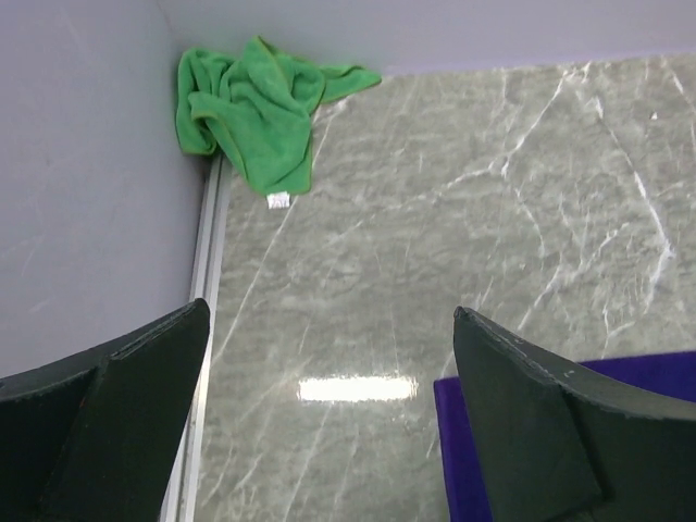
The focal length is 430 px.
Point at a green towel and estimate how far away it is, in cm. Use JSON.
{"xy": [250, 103], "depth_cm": 50.8}
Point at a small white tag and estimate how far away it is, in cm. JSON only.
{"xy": [278, 200], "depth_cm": 49.4}
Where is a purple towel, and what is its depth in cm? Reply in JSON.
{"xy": [666, 374], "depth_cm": 38.2}
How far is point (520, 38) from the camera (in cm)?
51.1
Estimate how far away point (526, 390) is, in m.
0.088
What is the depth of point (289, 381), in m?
0.418
